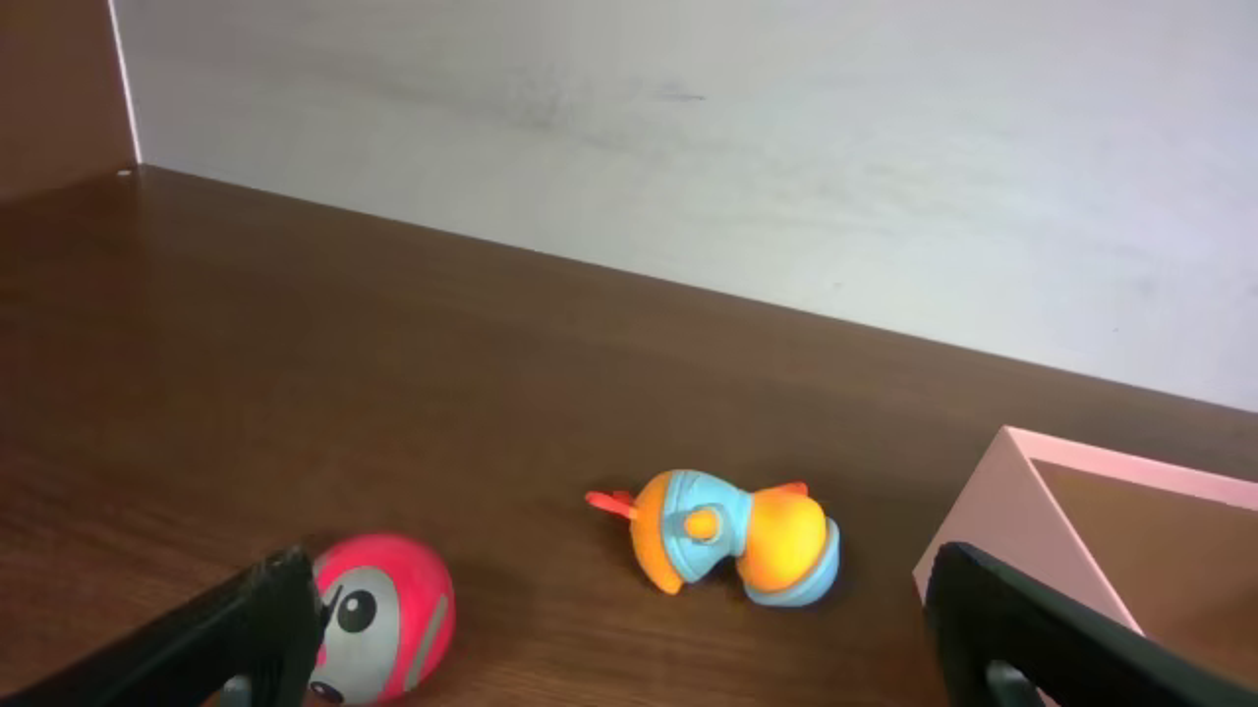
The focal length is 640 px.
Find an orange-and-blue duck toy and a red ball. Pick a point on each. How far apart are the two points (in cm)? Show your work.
Orange-and-blue duck toy: at (700, 521), depth ≈ 28.2 cm
Red ball: at (382, 578), depth ≈ 21.7 cm
Gap across the image ≈ 11.6 cm
Depth gap = 28.2 - 21.7 = 6.5 cm
Distance = sqrt(gap across the image^2 + depth gap^2) = sqrt(11.6^2 + 6.5^2) = 13.3 cm
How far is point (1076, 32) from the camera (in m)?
0.484
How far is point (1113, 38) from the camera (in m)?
0.483
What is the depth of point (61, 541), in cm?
27.0
